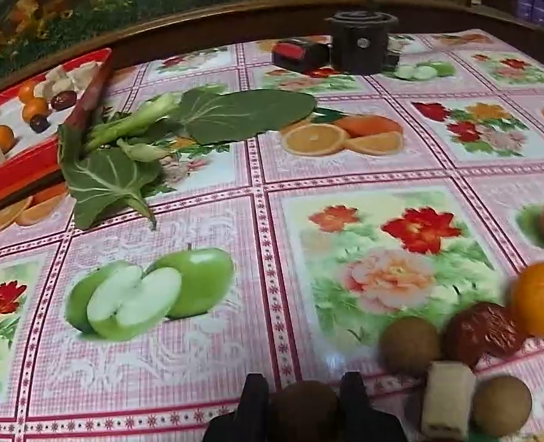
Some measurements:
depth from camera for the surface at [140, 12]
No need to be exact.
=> about 97 centimeters
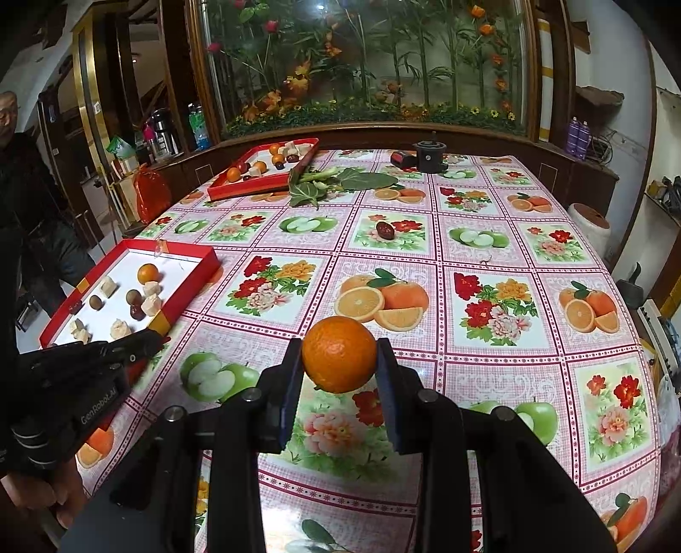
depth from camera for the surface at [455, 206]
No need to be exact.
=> about 38 centimeters
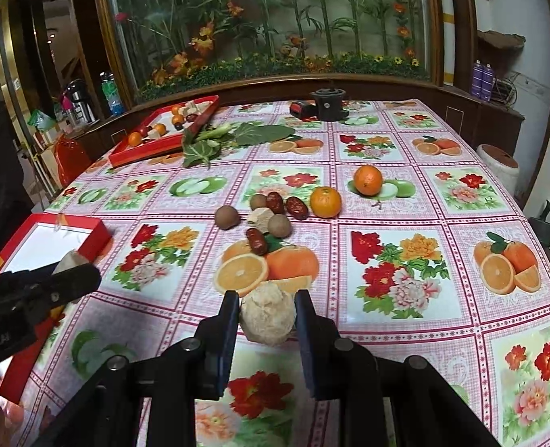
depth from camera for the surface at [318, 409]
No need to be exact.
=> about 12 centimeters
